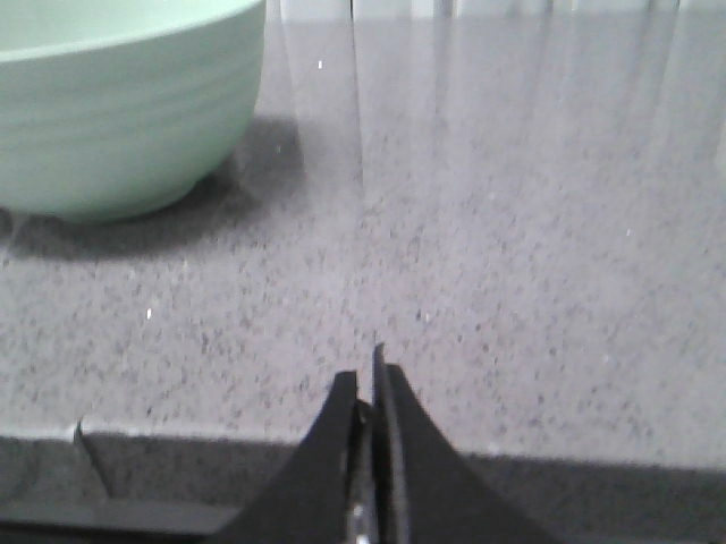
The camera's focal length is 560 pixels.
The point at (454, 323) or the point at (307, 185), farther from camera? The point at (307, 185).
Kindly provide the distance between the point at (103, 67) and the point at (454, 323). 16.7 centimeters.
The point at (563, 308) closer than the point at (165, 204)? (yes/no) Yes.
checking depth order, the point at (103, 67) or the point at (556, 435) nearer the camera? The point at (556, 435).
